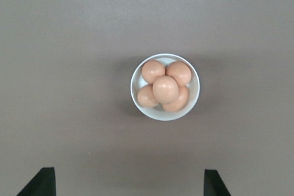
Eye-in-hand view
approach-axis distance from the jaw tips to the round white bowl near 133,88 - 292 mm
